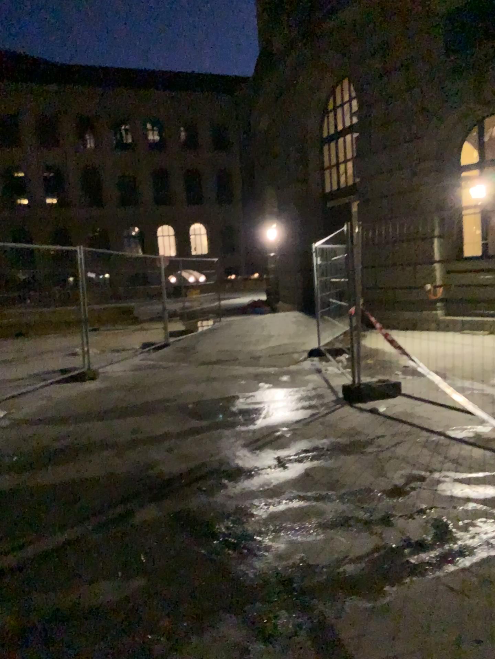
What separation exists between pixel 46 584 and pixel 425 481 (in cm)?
236

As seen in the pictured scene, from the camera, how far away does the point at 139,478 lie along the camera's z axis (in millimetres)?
3891

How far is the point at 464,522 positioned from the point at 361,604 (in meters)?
1.00

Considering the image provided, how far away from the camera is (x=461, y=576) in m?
2.51

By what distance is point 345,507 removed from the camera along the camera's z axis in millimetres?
3285

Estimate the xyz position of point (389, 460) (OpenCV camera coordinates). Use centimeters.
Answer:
(104, 101, 400)

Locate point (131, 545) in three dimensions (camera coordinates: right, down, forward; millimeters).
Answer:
(-612, 1192, 2926)

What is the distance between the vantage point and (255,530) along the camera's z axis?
305 centimetres

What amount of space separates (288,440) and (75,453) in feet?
5.77

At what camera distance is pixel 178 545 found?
114 inches

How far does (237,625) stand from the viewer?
224cm

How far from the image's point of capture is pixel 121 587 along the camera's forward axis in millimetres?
2533

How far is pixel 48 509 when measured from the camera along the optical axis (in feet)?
11.2

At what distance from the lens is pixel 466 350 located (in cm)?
479

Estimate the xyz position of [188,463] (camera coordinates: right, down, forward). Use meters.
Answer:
(-0.44, 1.07, 4.18)
